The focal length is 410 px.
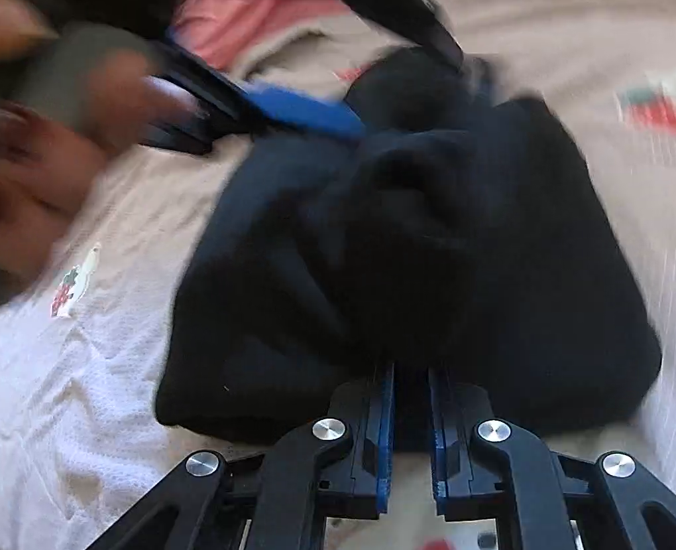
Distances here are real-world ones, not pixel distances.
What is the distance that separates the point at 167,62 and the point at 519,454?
16.0 cm

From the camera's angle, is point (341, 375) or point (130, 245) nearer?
point (341, 375)

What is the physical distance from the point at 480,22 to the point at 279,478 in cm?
46.2

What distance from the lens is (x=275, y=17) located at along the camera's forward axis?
20.34 inches

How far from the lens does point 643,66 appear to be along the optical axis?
0.230 metres

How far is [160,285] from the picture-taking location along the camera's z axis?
11.62 inches

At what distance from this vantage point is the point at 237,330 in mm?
161

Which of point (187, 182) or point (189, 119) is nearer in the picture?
point (189, 119)

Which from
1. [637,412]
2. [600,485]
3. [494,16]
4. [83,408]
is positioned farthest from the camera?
[494,16]

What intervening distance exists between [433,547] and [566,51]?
38.6 centimetres

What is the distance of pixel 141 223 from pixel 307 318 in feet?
1.011

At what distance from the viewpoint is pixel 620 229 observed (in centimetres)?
16.6

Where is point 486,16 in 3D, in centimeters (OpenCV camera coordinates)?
(15.6, -29.0, 36.5)

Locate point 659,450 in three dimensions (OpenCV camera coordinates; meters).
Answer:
(0.111, 0.067, 0.102)

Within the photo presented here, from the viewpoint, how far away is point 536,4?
343 millimetres

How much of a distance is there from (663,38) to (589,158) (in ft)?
0.750

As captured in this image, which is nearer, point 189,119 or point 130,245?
point 189,119

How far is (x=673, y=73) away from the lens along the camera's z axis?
0.688 feet

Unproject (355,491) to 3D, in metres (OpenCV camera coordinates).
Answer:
(0.002, 0.041, 0.068)

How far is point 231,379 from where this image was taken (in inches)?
5.98

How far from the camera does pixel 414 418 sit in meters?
0.134

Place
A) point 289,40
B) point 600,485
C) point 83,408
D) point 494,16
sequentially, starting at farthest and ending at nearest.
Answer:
point 289,40, point 494,16, point 83,408, point 600,485

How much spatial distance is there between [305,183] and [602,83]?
0.249 meters
